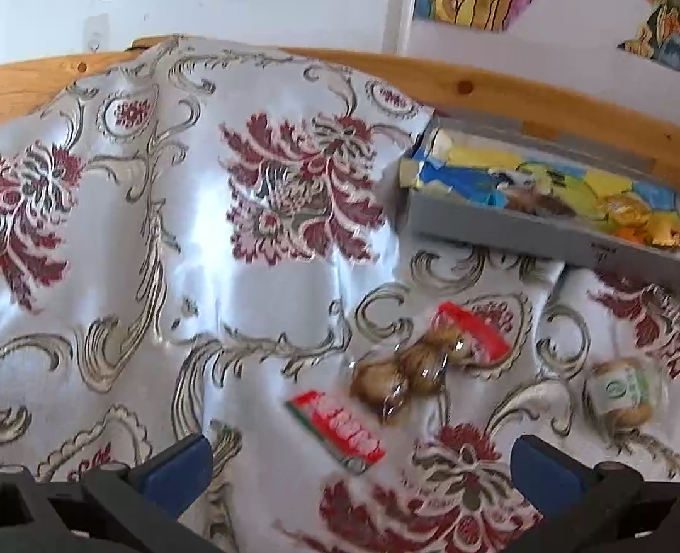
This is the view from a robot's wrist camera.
In this photo, of point (41, 75) and point (496, 151), the more distant one is point (496, 151).
Going straight from point (356, 463) to point (41, 75) covers 51.2 cm.
The distance separating point (165, 311) and point (538, 302) is roughly 24.9 cm.
